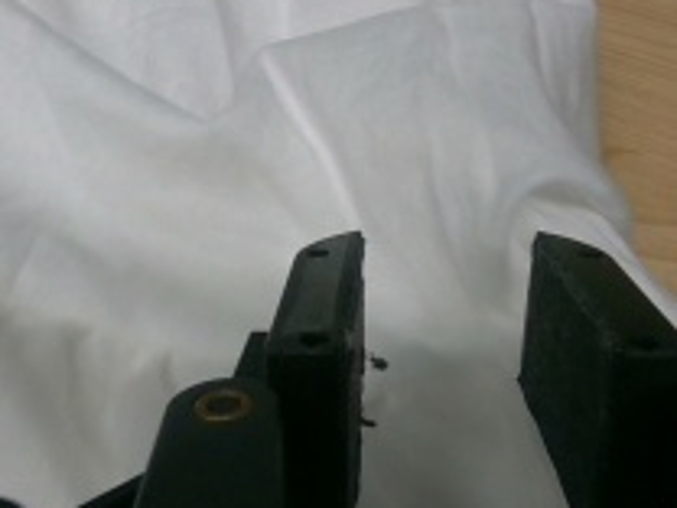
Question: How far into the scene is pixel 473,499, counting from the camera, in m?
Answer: Depth: 0.130 m.

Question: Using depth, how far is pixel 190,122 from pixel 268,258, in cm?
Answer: It's about 4.7 cm.

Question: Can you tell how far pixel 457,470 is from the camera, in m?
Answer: Roughly 0.134 m from the viewpoint.

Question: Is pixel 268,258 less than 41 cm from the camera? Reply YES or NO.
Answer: YES

